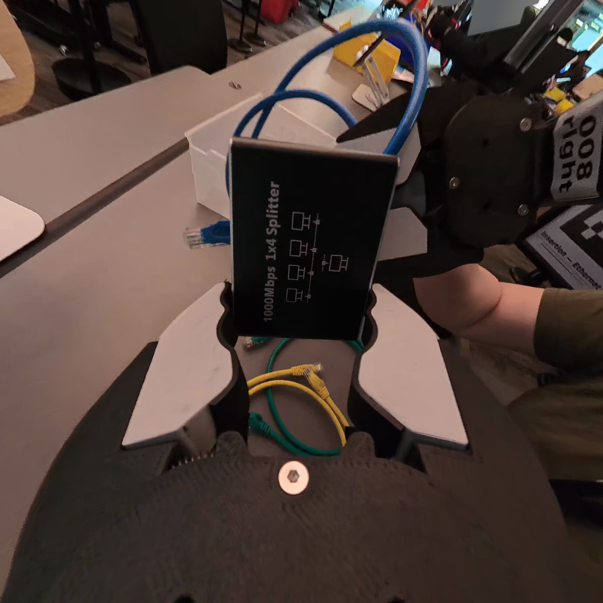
depth of pixel 21,213 - 0.290 m.
camera range gap pixel 497,326 over the table @ 98,293 - 0.094 m.
nearer the camera, pixel 450,238 or the switch @ 310,241 - The switch @ 310,241.
the switch @ 310,241 ↔ the table @ 98,293 distance - 0.289 m.
estimated depth of the white bin @ 209,163 - 0.324 m.
